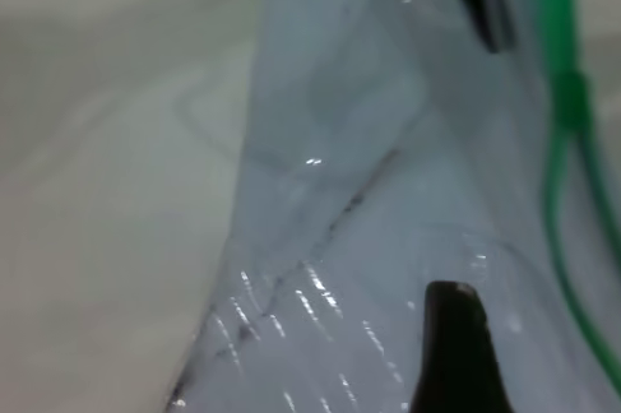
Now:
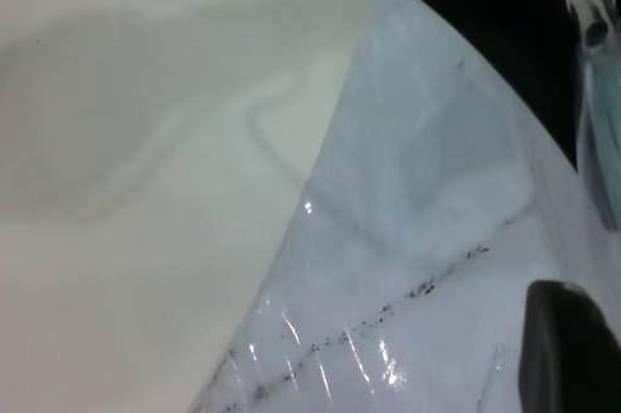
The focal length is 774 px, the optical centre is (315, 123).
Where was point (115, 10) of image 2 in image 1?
[51, 40]
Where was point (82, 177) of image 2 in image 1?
[11, 195]
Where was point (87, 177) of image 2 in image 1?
[16, 196]
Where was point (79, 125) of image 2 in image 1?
[10, 146]
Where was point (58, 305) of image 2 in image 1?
out of view
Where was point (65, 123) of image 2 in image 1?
out of view
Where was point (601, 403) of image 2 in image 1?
on the gripper
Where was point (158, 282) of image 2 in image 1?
[83, 296]
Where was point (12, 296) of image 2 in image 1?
out of view
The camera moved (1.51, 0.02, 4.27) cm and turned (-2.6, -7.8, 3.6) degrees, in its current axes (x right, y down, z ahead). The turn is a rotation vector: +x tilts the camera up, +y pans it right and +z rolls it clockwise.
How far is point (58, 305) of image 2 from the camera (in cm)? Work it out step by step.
Same point in image 1: out of view, so can't triangulate
Depth by eye ~ 35.4 cm
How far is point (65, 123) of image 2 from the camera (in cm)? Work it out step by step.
Same point in image 1: out of view, so can't triangulate
Depth by eye ~ 39.7 cm
